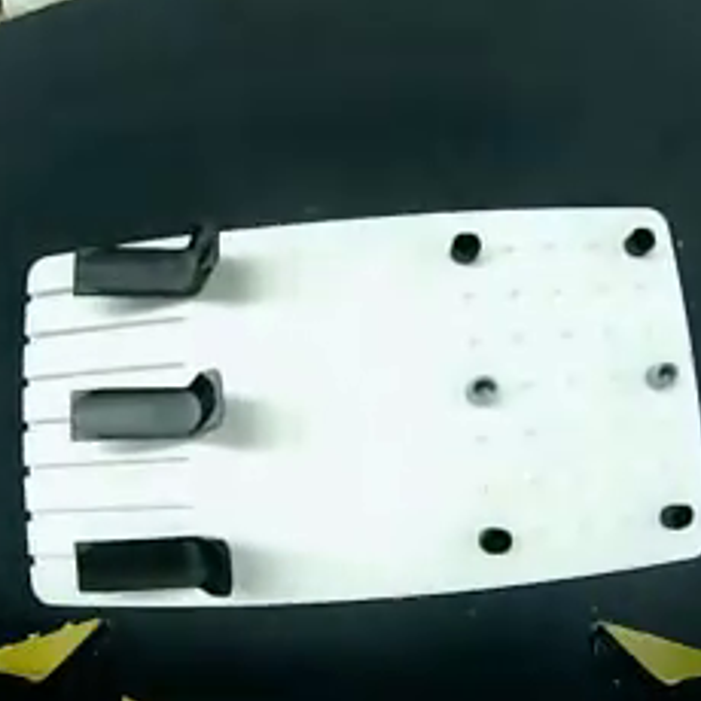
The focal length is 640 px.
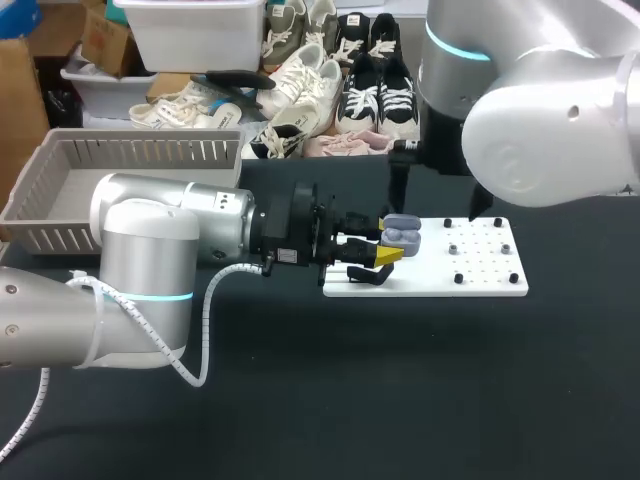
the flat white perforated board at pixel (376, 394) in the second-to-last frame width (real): 16.0 centimeters
